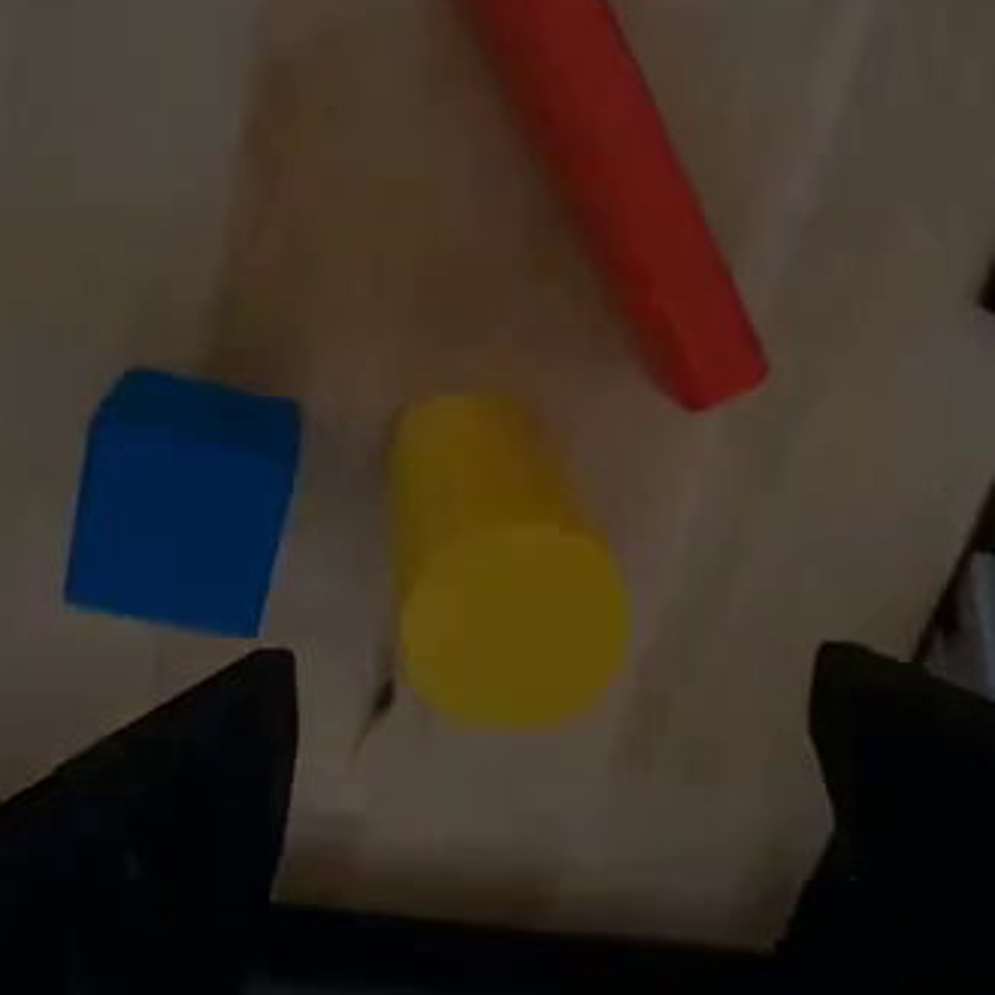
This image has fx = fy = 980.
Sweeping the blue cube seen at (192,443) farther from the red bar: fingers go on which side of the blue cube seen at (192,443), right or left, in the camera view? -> right
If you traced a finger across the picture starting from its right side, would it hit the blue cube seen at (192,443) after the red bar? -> yes
